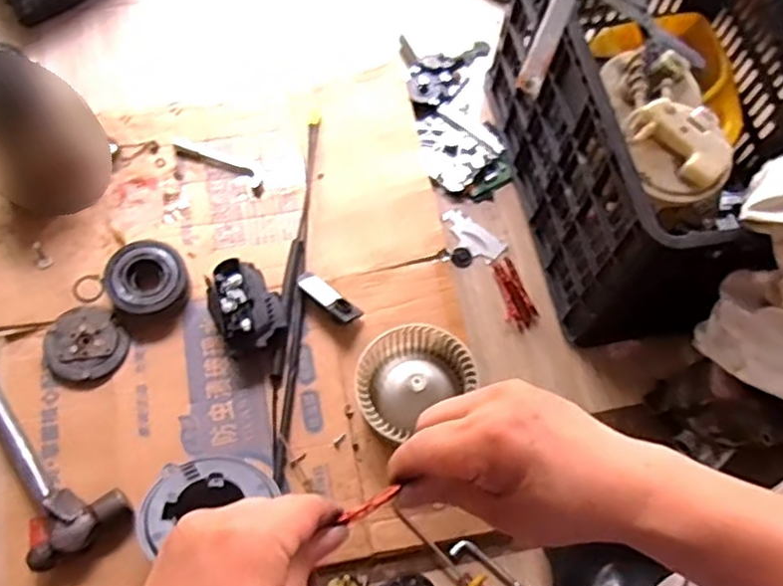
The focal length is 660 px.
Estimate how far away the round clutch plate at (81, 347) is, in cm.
83.8
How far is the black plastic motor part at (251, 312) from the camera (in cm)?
83.3
